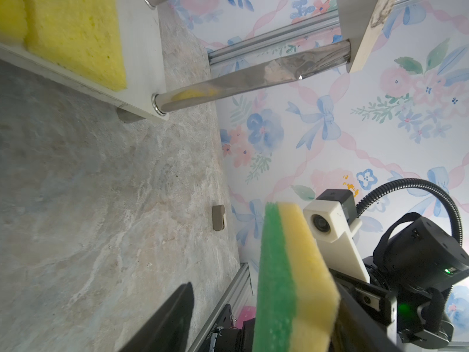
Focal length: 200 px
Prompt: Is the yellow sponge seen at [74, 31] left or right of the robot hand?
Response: Looks like left.

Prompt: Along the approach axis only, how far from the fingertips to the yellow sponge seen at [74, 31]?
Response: About 15.2 cm along the axis.

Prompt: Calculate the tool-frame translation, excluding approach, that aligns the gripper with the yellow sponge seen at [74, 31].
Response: The gripper should go 16.2 cm to the left and 12.0 cm up.

